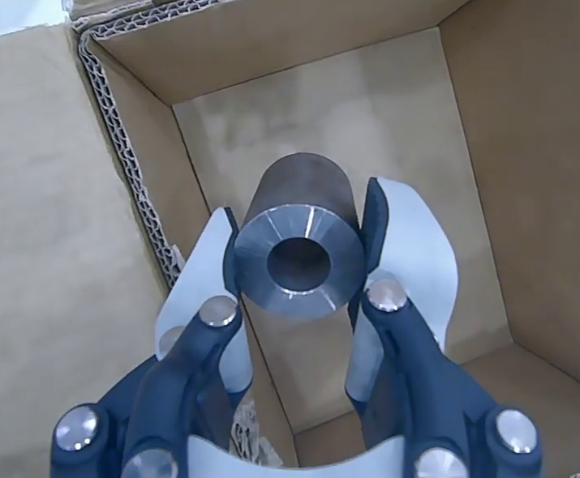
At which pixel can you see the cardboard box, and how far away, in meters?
(538, 131), 0.243 meters

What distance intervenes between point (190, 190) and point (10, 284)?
12.5cm

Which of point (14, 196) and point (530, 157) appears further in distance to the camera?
point (530, 157)

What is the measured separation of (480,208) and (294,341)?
0.644ft

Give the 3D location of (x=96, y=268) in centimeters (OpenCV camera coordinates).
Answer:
(-7.1, 1.3, 14.7)

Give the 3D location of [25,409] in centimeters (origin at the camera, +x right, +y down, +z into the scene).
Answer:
(-9.3, 6.1, 14.6)

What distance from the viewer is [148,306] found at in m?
0.153

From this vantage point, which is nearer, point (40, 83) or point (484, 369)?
point (40, 83)

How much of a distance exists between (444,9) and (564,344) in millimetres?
264

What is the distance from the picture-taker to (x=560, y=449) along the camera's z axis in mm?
249

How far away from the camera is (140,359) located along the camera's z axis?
155 millimetres

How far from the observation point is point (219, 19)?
16.3 centimetres

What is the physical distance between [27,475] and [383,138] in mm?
284

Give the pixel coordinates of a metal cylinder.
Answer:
[302, 182]

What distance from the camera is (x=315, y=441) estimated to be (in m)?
0.334

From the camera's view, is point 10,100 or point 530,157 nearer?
point 10,100

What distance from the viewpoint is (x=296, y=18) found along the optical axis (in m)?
0.189

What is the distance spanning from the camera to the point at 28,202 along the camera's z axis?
5.49 inches

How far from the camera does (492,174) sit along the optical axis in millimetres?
305
